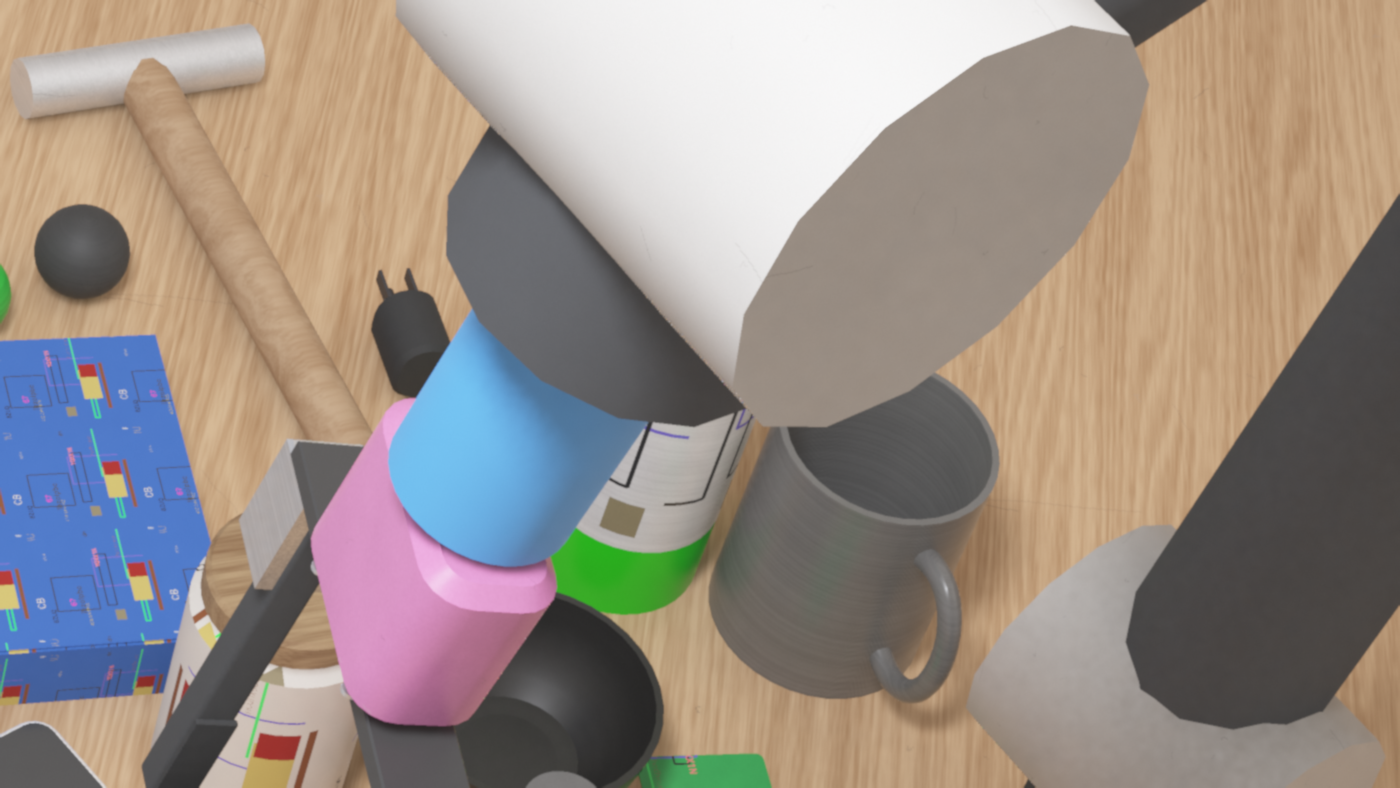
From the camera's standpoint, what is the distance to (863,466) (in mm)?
1587

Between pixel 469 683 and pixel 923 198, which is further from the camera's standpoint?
pixel 469 683

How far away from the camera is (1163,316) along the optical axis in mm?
1772

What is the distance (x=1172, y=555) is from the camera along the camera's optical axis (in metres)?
1.31

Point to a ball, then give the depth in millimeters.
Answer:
[82, 251], 1576 millimeters

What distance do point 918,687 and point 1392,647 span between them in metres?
0.26

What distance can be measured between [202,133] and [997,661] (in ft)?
1.62

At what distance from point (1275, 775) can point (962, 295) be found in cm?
58.7

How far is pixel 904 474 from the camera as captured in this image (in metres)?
1.58

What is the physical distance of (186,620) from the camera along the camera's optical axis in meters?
1.38

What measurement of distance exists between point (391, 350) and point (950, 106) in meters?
0.93

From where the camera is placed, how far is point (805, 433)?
1.56 metres

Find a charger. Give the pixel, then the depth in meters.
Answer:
(408,335), 1.596 meters

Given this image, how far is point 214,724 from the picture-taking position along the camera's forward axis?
0.95m

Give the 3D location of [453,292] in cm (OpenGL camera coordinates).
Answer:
(-10.7, 4.4, -166.4)

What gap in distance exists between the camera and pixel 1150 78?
6.197ft

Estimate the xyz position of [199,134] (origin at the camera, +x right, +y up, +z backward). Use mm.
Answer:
(-217, 112, -1655)

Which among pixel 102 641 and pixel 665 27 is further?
pixel 102 641

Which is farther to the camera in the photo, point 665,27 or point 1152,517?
point 1152,517
